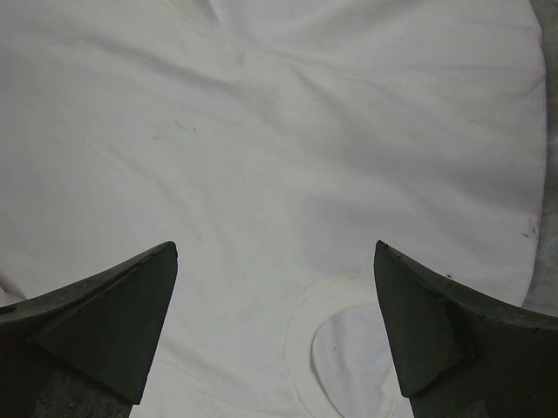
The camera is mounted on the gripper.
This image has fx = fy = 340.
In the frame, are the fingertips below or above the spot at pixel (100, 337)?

The fingertips appear above the spot at pixel (100, 337) in the frame.

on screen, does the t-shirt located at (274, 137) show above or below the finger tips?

The t-shirt located at (274, 137) appears above the finger tips in the shot.

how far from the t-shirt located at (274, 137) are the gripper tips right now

4.1 in from the fingertips.

